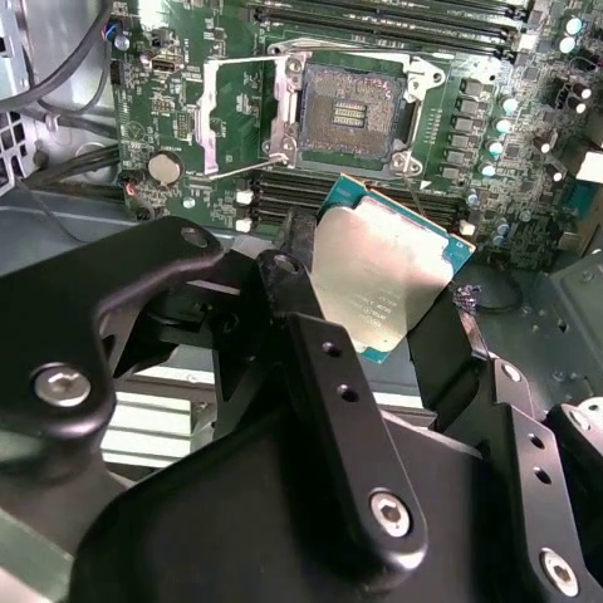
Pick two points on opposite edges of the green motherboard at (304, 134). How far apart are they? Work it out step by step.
True size: about 28.7 cm
Opposite edges: (119, 134), (581, 134)
Apparent size = 581 - 119 = 462 px
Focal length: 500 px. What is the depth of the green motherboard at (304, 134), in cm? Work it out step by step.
Distance from the camera = focal length * true size / apparent size = 500 * 28.7 / 462 = 31.1 cm
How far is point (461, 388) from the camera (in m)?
0.12
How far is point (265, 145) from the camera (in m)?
0.31
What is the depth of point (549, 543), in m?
0.07
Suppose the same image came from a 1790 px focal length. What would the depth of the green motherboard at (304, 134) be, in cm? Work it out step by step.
Distance from the camera = focal length * true size / apparent size = 1790 * 28.7 / 462 = 111.2 cm
